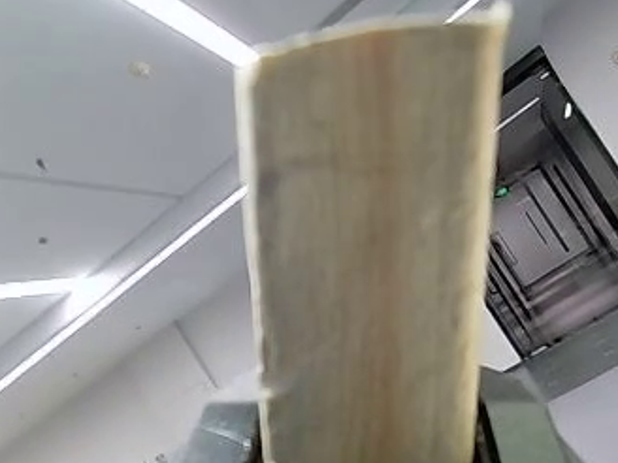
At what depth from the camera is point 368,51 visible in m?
0.060

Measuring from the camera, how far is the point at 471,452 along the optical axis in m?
0.062

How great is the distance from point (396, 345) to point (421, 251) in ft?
0.034

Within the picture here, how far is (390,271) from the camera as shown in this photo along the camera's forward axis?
6.0cm

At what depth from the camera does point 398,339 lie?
0.196ft

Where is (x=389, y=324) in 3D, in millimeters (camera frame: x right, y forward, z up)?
(9, 60, -10)

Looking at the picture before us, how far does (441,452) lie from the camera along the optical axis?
0.196 feet

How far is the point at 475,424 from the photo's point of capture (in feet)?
0.216

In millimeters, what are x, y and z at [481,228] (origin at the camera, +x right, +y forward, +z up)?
(18, 60, 0)

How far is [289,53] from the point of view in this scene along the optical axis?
6.2 centimetres

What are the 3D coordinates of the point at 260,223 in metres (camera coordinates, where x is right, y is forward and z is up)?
(-0.005, 0.063, 0.001)

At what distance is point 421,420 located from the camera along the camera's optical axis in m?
0.060

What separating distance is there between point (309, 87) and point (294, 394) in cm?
3.2

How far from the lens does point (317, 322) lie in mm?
61

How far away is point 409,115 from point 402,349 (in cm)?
2.4

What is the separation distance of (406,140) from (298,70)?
0.013 m
